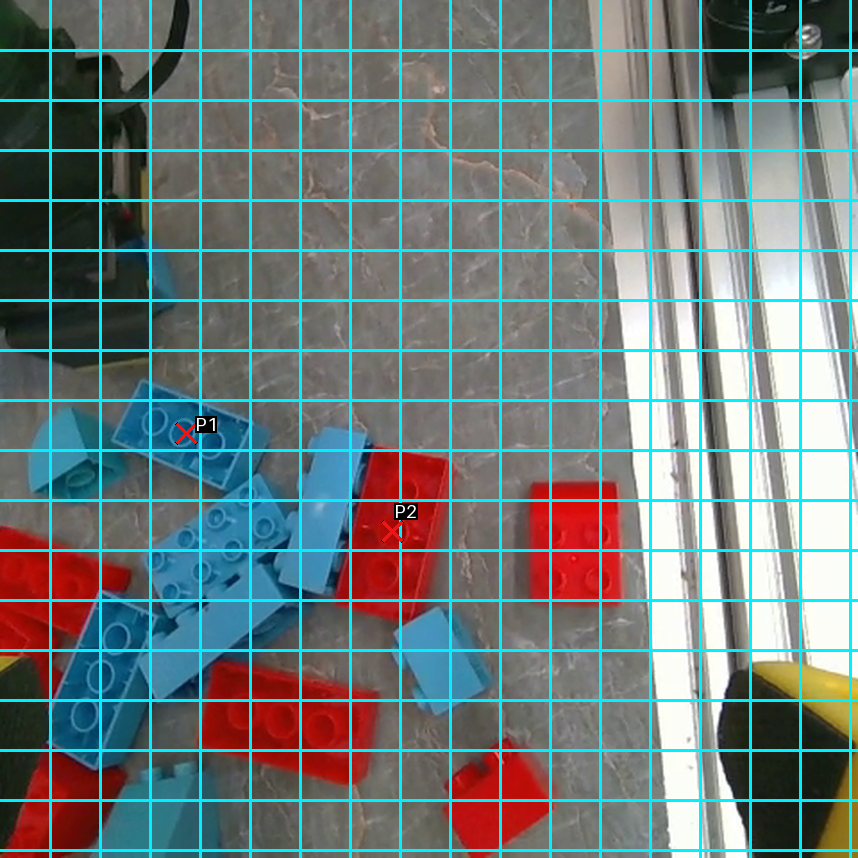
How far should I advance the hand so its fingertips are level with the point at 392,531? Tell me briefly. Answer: Around 0.161 m forward.
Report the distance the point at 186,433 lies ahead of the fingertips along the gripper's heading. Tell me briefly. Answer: 0.215 m from the fingertips.
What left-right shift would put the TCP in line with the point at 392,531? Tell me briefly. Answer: Around 0.004 m right.
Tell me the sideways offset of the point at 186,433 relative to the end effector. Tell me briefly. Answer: For the point at 186,433: 0.089 m left.
